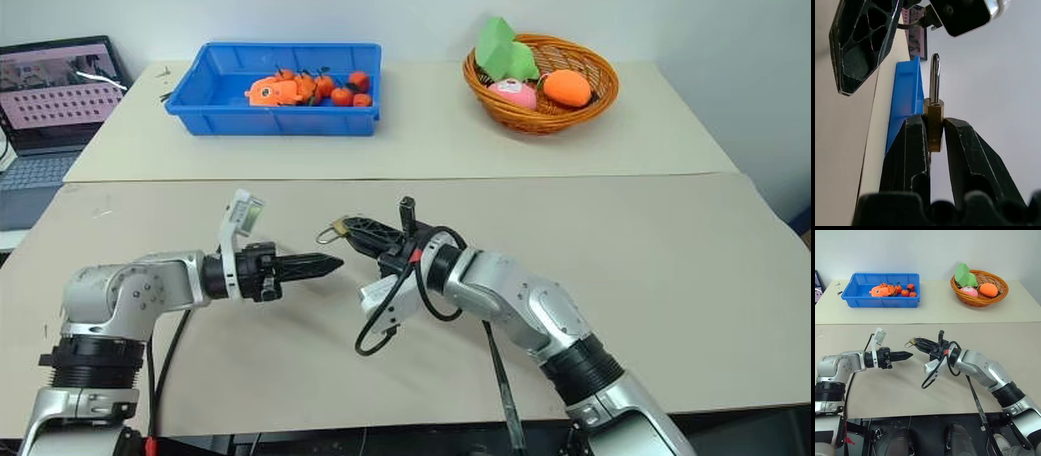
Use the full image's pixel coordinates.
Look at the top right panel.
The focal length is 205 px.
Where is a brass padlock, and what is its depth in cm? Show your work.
Location: (934, 119)
Endpoints: (934, 54), (934, 152)
Size in the image = 152 - 54 = 98 px
True size ≈ 5.2 cm
Distance = focal length × true size / size in the image = 205 × 5.2 / 98 = 10.9 cm
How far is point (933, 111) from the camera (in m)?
0.098
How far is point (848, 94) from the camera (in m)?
0.094
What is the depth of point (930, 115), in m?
0.099
